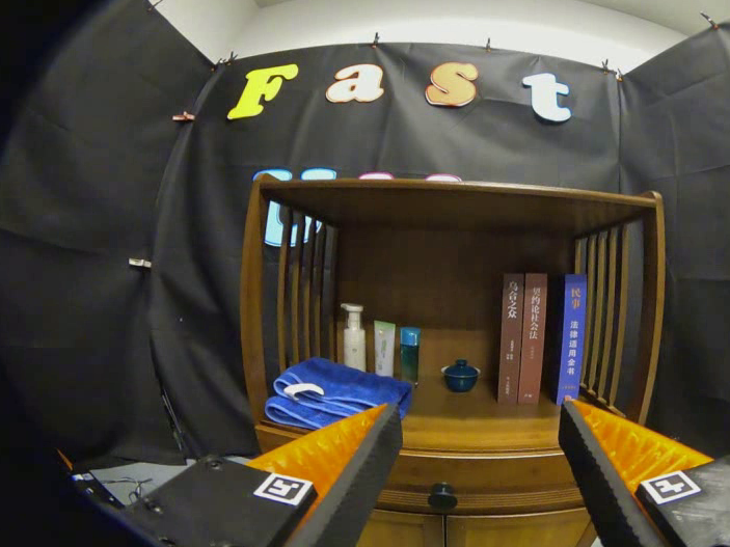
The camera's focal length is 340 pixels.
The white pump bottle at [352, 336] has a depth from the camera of 0.639 m.
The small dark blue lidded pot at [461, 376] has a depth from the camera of 0.565 m.
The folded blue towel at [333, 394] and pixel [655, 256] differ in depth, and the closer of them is pixel [655, 256].
